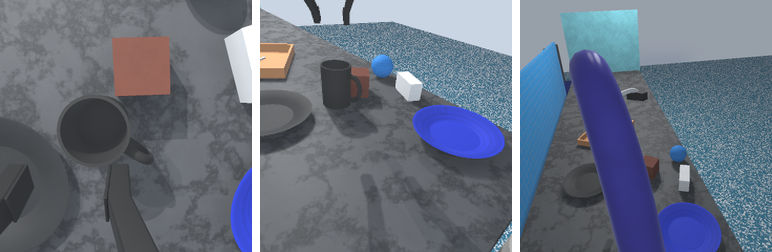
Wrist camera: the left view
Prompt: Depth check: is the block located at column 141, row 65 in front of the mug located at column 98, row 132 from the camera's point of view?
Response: yes

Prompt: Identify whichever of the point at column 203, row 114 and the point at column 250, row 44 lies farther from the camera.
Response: the point at column 203, row 114

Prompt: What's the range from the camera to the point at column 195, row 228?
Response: 32.7 cm

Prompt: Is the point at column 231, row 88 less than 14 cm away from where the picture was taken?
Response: no

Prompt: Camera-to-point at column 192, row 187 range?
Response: 32.0 cm

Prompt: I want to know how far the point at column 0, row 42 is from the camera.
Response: 30.1 cm

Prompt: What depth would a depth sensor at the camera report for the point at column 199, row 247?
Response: 33.0 cm

